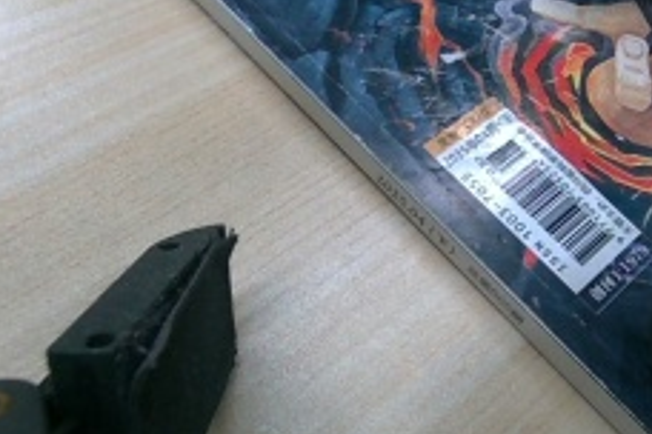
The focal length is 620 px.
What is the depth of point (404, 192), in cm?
11.5
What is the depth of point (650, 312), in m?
0.106
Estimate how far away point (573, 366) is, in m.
0.103
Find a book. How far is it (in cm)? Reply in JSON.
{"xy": [564, 109], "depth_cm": 12.6}
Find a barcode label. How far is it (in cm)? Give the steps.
Pixel: (527, 184)
Edge pixels: (462, 123), (608, 263)
Apparent size = √((608 - 462)² + (263 - 123)²) = 202 px
Real size ≈ 3.8 cm
Distance = focal length × real size / apparent size = 620 × 3.8 / 202 = 11.7 cm
